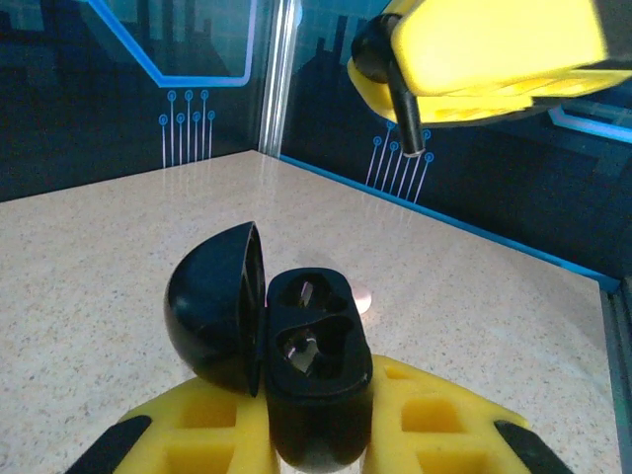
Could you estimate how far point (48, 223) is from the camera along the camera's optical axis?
46.8cm

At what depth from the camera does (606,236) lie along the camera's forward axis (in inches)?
24.05

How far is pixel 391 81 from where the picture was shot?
87 mm

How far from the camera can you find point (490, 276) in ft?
1.77

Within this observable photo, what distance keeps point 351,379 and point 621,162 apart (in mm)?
695

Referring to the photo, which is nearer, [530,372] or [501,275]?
[530,372]

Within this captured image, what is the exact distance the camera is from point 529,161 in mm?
638

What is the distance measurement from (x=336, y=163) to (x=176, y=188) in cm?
35.9

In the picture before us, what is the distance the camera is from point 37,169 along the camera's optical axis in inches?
20.37

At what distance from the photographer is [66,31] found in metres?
0.49

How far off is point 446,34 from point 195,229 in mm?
480

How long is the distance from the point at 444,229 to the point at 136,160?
21.12 inches

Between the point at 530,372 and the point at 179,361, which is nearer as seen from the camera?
the point at 179,361

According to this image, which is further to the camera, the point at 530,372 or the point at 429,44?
the point at 530,372

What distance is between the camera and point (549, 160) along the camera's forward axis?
0.62 metres

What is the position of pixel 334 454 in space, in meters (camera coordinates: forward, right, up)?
(0.066, 0.003, -0.038)

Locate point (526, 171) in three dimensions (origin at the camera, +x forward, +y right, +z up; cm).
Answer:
(64.5, 35.7, 11.0)

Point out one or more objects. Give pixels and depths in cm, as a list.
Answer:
- charging case [307, 342]: 7.8 cm
- small pale-pink disc [362, 298]: 41.2 cm
